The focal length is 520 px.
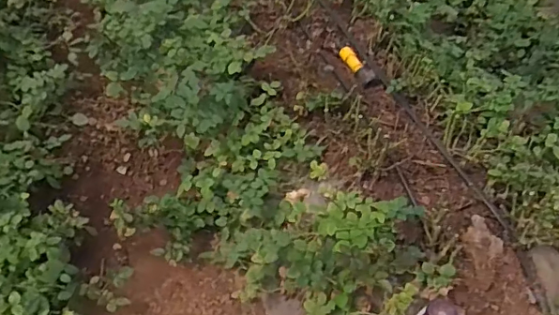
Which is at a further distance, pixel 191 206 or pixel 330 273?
pixel 191 206

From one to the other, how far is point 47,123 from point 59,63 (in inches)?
8.80

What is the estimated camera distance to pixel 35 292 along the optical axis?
4.428 feet

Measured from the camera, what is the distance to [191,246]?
5.321 feet

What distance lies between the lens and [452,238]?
1266 millimetres

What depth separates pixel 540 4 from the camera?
2.34 meters

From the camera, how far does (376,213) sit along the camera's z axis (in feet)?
4.29

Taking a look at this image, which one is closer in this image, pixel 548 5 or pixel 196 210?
pixel 196 210

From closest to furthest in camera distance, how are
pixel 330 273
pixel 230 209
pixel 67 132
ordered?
pixel 330 273 → pixel 230 209 → pixel 67 132

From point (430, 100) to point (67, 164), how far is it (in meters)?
1.22

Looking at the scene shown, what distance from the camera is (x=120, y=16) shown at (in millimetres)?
2068

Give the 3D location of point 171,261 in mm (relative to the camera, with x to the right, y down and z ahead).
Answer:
(-329, 315, 1594)

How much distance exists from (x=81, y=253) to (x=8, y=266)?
258 millimetres

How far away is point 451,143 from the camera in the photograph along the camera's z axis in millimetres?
1554

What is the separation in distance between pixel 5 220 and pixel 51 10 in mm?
1127

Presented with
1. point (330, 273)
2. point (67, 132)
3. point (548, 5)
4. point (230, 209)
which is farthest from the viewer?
point (548, 5)

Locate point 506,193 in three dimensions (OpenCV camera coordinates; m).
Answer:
(0.611, 0.097, 1.409)

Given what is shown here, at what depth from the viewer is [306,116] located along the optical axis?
1.62m

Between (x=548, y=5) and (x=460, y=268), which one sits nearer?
(x=460, y=268)

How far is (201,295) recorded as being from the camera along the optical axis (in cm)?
157.2

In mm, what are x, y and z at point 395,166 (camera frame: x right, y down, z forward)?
(326, 25, 1475)

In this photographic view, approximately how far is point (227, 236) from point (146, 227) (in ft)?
0.79

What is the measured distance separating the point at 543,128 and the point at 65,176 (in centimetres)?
157.1
